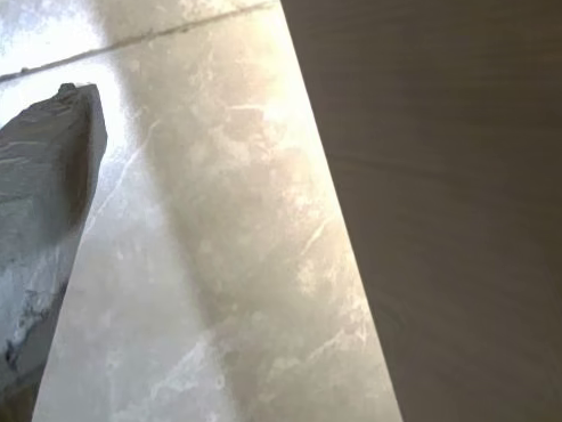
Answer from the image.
Question: Depth estimate for the spot at pixel 261,40, please. Answer in inches. Just the number.
Answer: 24.8

Question: Which object has the greater depth, the spot at pixel 47,270 or the spot at pixel 547,55?
Answer: spot at pixel 547,55

Question: camera to the spot at pixel 413,341 distance pls
Answer in inches. Just the number.
Answer: 16.5

Question: What is the distance between the camera and the spot at pixel 19,311? Answer in inches. Just the number.
Answer: 3.5

